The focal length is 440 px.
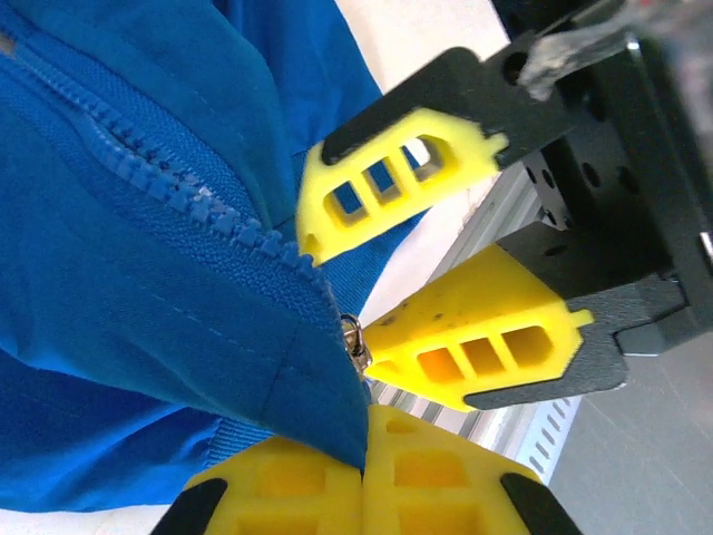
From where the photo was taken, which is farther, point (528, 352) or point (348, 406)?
point (528, 352)

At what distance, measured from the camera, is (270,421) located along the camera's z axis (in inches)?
2.76

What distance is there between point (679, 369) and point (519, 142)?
0.45 m

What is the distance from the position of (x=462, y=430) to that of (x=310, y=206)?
213 millimetres

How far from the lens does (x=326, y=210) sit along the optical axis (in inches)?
4.26

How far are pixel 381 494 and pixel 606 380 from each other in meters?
0.07

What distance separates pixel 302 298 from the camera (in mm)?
73

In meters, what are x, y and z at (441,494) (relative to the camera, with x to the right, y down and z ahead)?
(0.012, 0.032, 0.062)

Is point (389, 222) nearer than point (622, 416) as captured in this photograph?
Yes

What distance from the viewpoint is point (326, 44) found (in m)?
0.23

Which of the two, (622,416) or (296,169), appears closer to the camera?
(296,169)

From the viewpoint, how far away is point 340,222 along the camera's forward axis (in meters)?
0.11

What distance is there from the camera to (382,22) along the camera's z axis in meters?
0.28

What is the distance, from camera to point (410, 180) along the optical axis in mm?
97

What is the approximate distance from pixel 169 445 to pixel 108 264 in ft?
0.37

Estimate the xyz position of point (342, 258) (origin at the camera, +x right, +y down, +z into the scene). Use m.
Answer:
(-0.008, -0.005, 0.237)

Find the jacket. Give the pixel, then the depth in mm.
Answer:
[134,290], 71 mm

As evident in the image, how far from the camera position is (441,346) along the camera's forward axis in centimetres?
11.3

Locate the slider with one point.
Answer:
(354,334)
